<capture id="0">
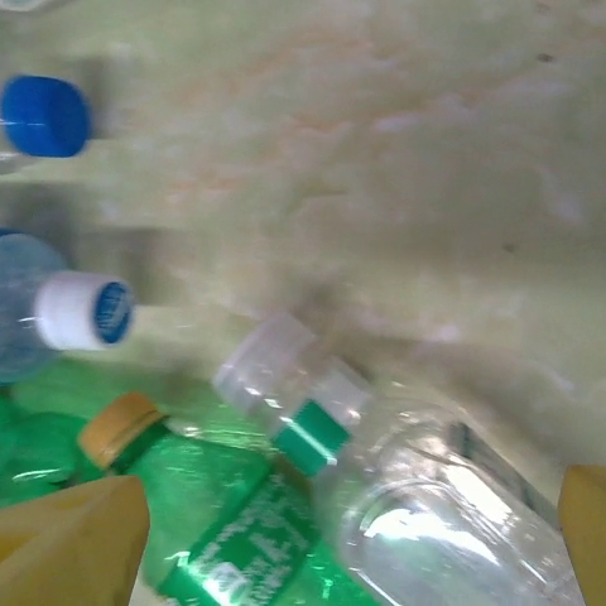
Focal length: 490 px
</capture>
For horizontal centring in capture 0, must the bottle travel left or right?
right
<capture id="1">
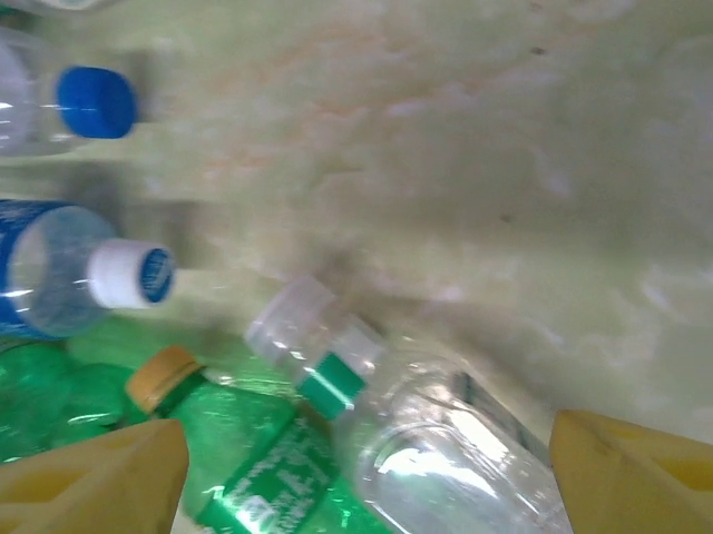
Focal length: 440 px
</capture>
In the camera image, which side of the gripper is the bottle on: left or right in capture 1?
left
